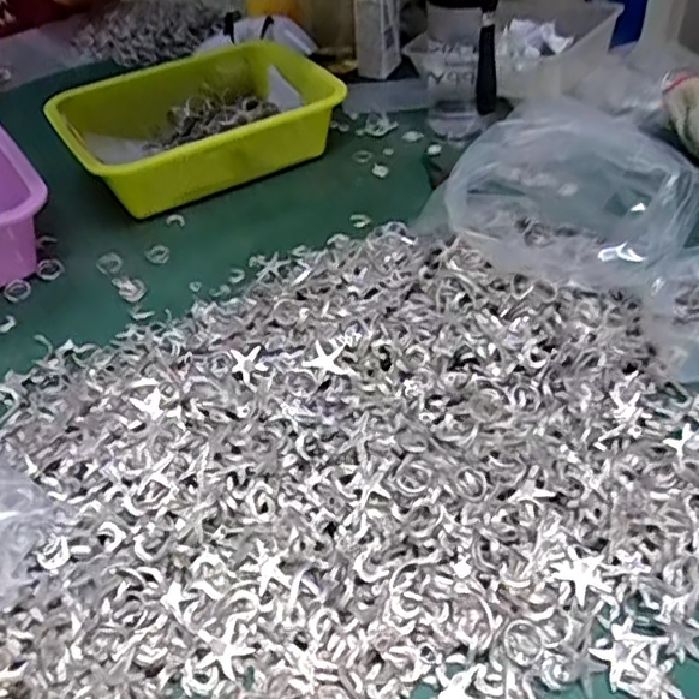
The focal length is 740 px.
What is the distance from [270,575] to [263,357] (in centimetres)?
15.8

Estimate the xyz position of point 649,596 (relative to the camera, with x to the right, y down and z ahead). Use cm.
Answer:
(16.1, 13.2, 39.5)

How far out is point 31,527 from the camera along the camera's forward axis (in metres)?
0.414

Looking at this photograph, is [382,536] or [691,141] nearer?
[382,536]

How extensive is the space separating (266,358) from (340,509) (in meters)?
0.127

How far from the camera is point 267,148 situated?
0.734 m

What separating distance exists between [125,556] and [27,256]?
0.342m

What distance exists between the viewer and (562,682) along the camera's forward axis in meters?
0.366

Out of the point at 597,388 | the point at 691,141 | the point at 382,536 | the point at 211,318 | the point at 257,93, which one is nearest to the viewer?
the point at 382,536

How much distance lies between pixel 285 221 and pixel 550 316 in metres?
0.299

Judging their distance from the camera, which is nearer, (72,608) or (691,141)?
(72,608)

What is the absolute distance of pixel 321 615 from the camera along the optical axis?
0.382 metres

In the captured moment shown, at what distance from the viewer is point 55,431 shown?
0.476 meters

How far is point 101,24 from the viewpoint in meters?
1.032

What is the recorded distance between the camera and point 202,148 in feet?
2.278

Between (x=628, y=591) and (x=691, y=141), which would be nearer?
(x=628, y=591)

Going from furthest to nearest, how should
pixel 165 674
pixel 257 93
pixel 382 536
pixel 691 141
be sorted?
pixel 257 93
pixel 691 141
pixel 382 536
pixel 165 674

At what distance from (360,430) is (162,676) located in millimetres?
172

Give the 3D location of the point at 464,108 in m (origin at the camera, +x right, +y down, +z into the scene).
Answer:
(0.124, -0.260, 0.795)

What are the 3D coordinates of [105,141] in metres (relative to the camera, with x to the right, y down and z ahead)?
(-0.249, -0.212, 0.749)

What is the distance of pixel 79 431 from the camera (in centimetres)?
46.8

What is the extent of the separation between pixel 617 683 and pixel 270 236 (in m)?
0.467

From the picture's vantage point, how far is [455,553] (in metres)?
0.402
